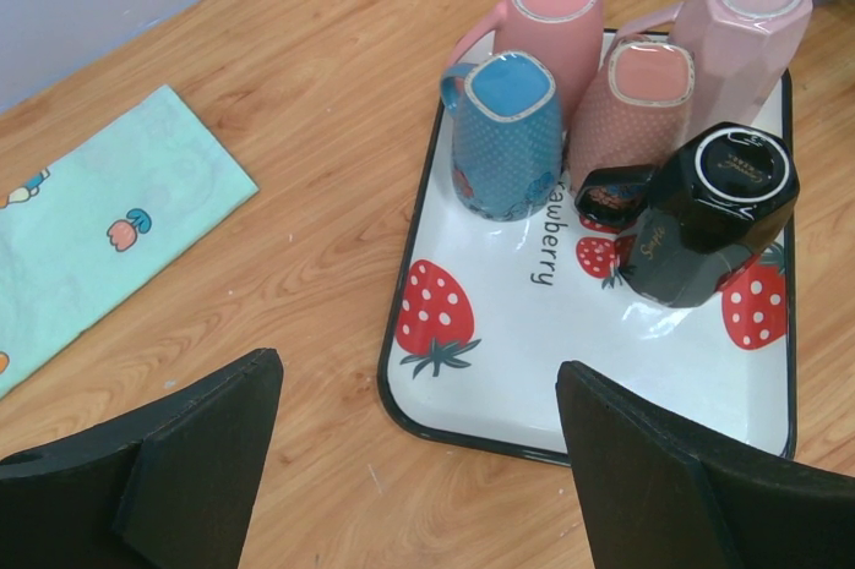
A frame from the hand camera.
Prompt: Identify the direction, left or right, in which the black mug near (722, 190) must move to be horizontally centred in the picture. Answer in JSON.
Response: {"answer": "left"}

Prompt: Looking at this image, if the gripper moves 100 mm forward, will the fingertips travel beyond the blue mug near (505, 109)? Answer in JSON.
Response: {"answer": false}

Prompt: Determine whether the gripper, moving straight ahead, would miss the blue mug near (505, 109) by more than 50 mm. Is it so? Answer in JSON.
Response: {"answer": true}

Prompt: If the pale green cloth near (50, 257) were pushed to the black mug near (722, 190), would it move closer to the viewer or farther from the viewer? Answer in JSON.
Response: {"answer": "closer"}

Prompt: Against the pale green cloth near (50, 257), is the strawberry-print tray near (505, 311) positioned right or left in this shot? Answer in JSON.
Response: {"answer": "right"}

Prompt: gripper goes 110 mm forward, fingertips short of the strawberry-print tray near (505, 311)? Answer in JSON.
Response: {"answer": true}

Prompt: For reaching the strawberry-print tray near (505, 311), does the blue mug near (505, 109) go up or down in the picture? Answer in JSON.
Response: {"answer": "down"}

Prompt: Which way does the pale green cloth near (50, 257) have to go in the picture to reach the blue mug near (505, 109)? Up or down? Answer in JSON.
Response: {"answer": "up"}

